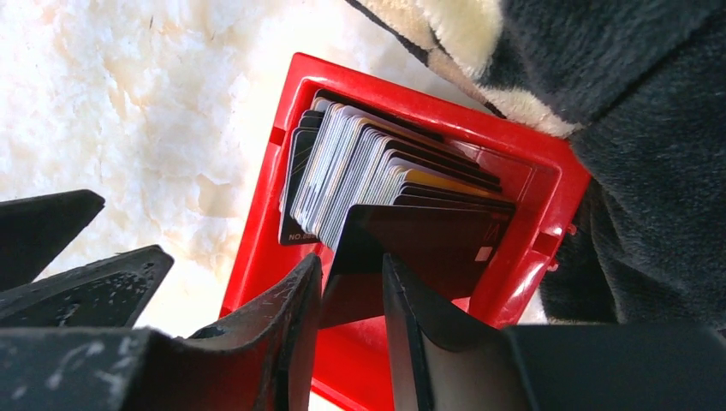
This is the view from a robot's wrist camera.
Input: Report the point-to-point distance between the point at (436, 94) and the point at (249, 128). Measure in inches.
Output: 4.9
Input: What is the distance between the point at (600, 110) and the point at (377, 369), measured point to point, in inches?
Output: 7.4
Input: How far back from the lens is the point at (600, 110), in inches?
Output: 3.7
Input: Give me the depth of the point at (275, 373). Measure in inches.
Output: 2.6
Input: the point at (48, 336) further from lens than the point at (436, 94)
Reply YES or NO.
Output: NO.
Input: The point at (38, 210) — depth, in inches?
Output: 7.5
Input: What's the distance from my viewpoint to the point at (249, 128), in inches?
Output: 9.8
